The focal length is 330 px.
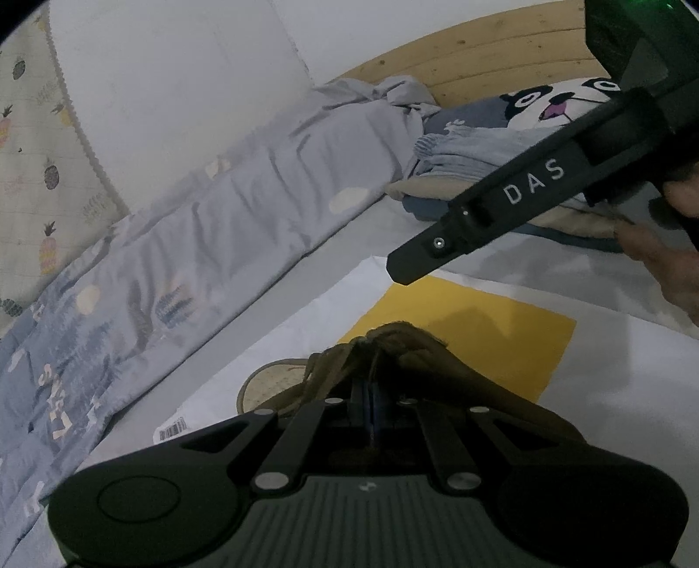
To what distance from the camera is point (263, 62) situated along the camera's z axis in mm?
1094

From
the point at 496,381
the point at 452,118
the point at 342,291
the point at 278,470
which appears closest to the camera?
the point at 278,470

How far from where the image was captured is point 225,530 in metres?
0.043

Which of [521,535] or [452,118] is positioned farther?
[452,118]

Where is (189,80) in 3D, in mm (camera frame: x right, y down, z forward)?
(-707, -900, 918)

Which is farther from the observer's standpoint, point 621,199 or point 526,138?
point 526,138

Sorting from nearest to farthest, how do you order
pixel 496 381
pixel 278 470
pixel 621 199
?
pixel 278 470, pixel 621 199, pixel 496 381

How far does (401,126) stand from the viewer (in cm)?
80.8

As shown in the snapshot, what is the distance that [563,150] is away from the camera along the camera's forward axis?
0.072 m

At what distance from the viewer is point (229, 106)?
1.058m

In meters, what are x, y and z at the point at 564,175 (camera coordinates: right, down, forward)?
(0.056, -0.037, 0.075)

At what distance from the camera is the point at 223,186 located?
0.765 meters

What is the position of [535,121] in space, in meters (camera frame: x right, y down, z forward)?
(0.352, -0.387, 0.534)

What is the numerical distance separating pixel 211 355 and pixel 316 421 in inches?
15.24

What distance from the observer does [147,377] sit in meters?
0.415

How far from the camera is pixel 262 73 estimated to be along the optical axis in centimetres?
110.8

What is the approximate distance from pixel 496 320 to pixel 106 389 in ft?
2.007

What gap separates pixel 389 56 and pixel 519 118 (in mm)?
666

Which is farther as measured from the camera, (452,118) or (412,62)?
(412,62)

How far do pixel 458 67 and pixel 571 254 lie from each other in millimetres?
892

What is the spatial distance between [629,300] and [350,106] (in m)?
1.006

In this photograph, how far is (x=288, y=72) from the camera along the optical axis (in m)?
1.184

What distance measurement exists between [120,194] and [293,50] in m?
1.019
